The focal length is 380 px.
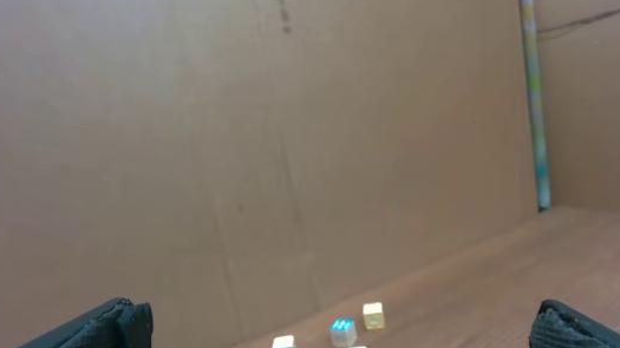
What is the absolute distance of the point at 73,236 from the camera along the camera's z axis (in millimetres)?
555

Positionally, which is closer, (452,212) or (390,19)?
(390,19)

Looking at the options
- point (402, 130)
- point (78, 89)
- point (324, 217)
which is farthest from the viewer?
point (402, 130)

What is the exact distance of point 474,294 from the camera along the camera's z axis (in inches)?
26.06

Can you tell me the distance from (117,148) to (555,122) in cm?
102.5

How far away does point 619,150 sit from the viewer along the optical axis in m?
0.865

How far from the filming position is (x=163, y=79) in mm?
594

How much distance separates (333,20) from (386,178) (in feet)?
1.047

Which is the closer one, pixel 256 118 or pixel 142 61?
pixel 142 61

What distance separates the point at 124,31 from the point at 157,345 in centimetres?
48.0

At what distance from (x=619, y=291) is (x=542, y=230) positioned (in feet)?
1.059

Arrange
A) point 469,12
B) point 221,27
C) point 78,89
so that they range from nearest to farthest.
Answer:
point 78,89, point 221,27, point 469,12

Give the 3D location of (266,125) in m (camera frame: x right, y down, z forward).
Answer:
(-0.074, -0.082, 0.665)

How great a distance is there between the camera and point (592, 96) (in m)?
0.894

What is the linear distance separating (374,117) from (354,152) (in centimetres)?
8.4

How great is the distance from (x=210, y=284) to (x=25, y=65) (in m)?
0.406

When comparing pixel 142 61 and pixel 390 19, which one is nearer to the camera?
pixel 142 61

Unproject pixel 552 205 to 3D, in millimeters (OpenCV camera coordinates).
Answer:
(675, 89, 1032)

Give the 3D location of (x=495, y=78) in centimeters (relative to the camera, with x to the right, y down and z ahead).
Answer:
(44.2, -22.8, 89.9)

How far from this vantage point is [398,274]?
802mm

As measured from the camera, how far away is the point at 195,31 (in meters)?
0.610

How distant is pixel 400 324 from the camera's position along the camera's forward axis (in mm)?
619

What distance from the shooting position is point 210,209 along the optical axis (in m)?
0.632
